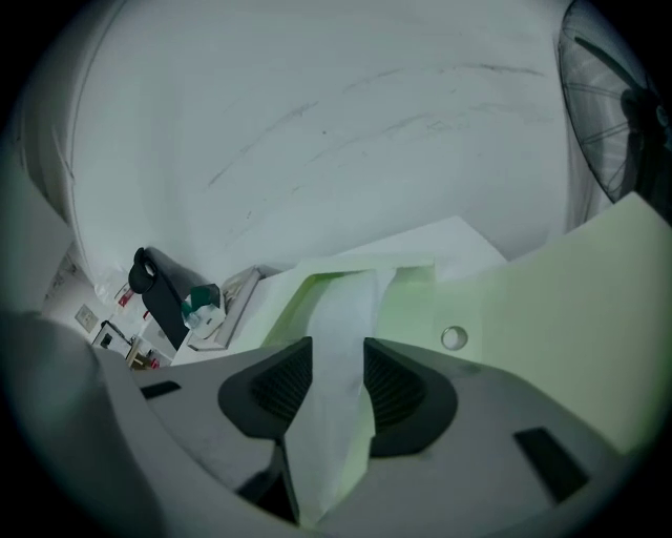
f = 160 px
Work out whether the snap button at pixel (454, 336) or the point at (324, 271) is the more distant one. Of the snap button at pixel (454, 336) and the point at (324, 271), the one with the larger depth is the point at (324, 271).
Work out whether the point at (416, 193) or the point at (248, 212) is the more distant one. Of the point at (416, 193) and the point at (248, 212), the one with the larger depth is the point at (248, 212).
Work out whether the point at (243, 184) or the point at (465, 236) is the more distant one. Of the point at (243, 184) and the point at (465, 236), the one with the larger depth is the point at (243, 184).
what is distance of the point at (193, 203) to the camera In camera coordinates, the point at (193, 203) has a depth of 36.7 centimetres.
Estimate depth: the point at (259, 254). The point at (259, 254) has a depth from the camera of 47.2 centimetres.
